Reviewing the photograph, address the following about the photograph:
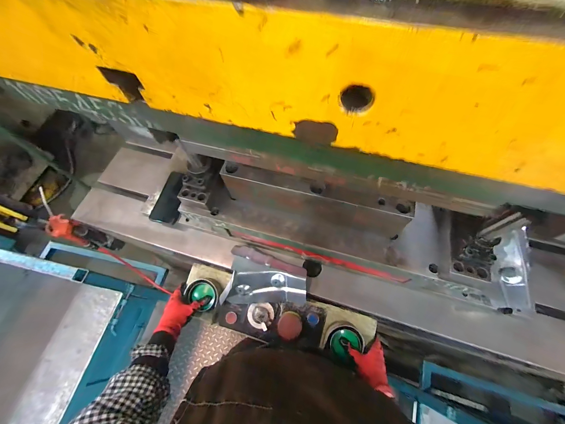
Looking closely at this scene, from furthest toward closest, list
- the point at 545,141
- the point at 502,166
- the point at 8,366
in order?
the point at 8,366 > the point at 502,166 > the point at 545,141

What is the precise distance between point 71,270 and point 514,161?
0.98 meters

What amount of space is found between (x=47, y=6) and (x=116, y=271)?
165.1cm

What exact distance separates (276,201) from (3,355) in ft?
4.52

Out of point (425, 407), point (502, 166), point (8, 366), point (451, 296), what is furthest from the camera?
point (8, 366)

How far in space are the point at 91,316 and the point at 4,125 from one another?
68.17 inches

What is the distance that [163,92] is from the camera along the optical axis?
222mm

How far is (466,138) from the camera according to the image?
0.17 metres

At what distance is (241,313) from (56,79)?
560 millimetres

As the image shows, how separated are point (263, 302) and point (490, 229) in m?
0.50

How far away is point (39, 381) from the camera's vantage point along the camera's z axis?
0.91 metres

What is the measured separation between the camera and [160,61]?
0.20 m

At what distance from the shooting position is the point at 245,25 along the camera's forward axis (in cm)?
14.7

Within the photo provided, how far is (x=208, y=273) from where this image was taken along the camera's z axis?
2.182 feet

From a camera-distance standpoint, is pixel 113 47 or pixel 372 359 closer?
pixel 113 47

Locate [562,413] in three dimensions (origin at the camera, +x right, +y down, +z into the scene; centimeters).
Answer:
(124.8, 90.0, 107.4)

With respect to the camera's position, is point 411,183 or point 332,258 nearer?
point 411,183

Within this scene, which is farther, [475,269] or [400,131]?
[475,269]

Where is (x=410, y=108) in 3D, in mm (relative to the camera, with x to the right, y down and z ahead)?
(87, -70, 163)

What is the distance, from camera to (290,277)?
592 millimetres

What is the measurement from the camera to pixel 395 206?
17.45 inches

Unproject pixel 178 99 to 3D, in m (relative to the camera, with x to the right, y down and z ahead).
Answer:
(-0.097, -0.105, 0.224)

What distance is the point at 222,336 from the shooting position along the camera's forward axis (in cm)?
76.8
